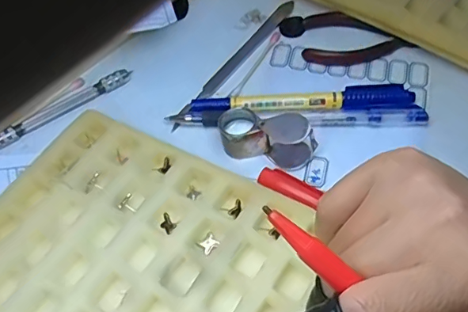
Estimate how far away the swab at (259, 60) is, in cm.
34.0
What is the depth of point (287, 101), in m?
0.31
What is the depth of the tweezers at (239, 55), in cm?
34.6
